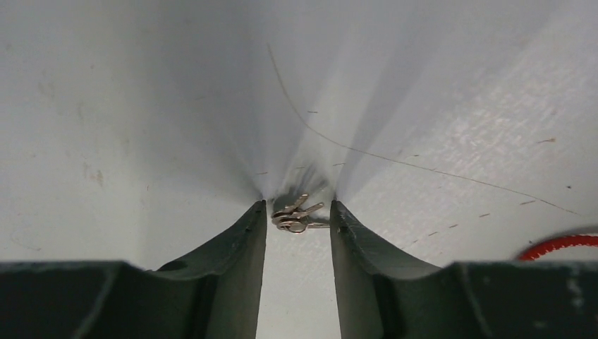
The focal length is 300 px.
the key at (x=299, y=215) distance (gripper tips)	0.8 centimeters
